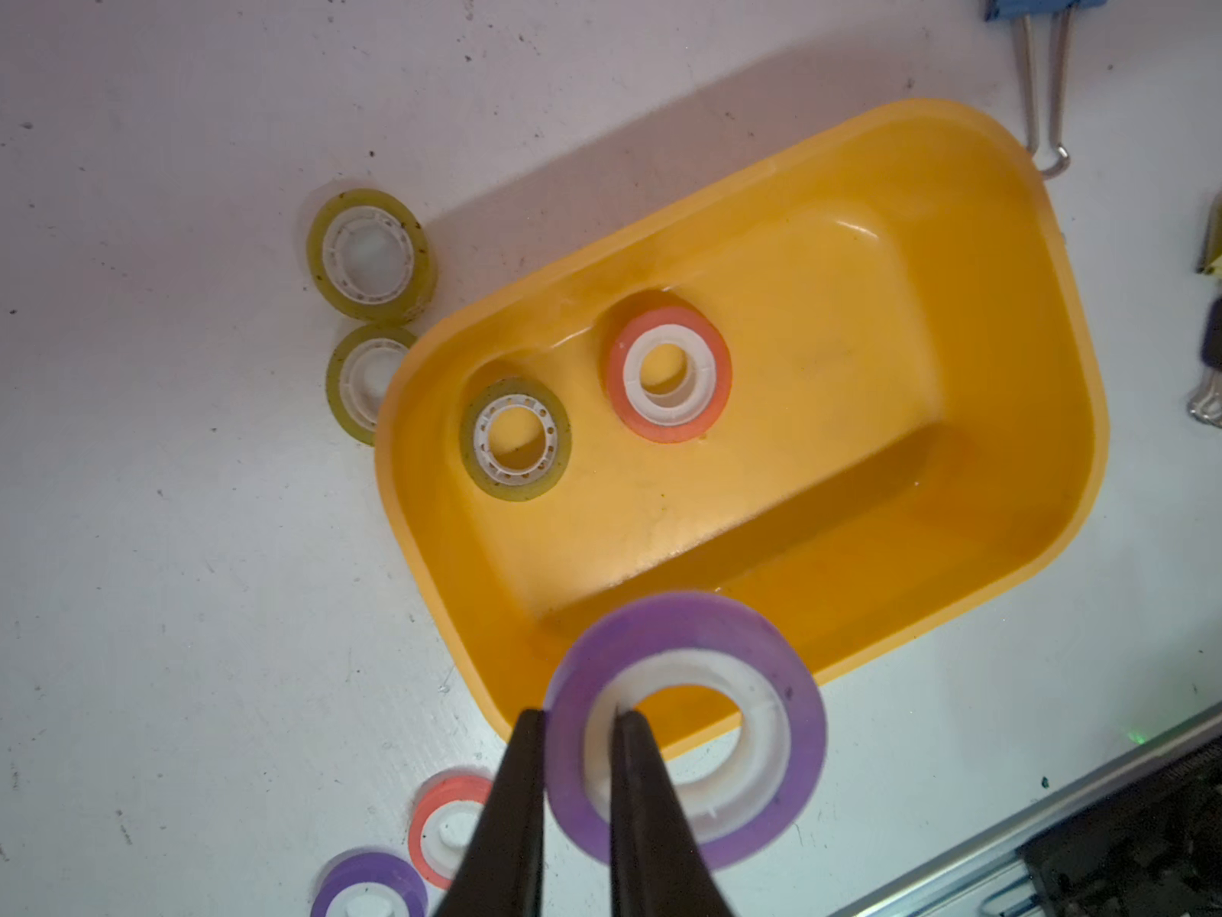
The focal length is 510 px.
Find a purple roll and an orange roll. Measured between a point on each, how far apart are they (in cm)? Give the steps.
Purple roll: at (681, 627), depth ≈ 8.9 cm
Orange roll: at (669, 426), depth ≈ 21.8 cm
Offset across the image ≈ 4.5 cm
Depth offset = 21.8 - 8.9 = 12.9 cm
Total distance = sqrt(offset across the image^2 + depth offset^2) = sqrt(4.5^2 + 12.9^2) = 13.7 cm
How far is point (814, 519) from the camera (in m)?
0.245
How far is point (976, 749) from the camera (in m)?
0.267
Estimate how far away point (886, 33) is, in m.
0.224
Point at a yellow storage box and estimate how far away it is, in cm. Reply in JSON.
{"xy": [869, 507], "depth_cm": 24.6}
